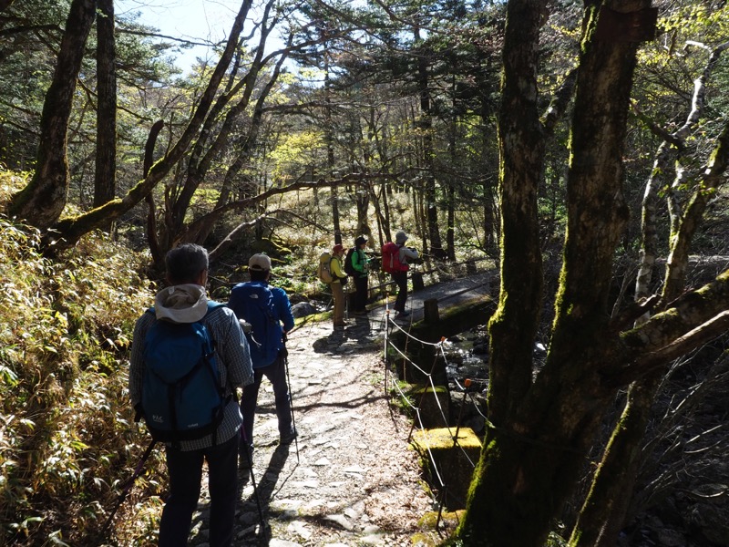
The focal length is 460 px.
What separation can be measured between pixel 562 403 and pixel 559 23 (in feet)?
38.5

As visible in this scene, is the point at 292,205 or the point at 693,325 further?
the point at 292,205

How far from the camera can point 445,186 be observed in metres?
11.6

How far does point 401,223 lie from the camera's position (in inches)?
1126

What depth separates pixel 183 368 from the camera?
8.37ft

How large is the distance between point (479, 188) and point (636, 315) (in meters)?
11.7

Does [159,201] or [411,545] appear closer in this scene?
[411,545]

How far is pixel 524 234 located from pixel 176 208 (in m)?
6.69

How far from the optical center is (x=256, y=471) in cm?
489

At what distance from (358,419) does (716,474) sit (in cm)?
737

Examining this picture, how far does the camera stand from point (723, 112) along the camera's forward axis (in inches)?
255

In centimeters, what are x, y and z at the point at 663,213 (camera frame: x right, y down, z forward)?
(584, -116, 891)

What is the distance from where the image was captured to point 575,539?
13.1 feet

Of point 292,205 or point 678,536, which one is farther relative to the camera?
point 292,205

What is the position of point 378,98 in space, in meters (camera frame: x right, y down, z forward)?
(0.53, -6.52, 17.08)

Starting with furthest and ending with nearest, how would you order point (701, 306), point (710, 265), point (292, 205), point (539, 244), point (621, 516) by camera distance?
point (292, 205) → point (710, 265) → point (621, 516) → point (539, 244) → point (701, 306)

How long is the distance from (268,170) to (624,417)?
64.5ft

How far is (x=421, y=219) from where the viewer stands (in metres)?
24.0

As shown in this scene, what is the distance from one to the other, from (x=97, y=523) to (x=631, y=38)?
15.1ft

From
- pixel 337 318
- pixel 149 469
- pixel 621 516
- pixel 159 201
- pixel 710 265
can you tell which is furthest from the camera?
pixel 159 201

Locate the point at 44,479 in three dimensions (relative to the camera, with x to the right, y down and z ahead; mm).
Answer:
(-2209, 1423, 3152)

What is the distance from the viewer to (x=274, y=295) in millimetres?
4812

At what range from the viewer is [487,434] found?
331 cm
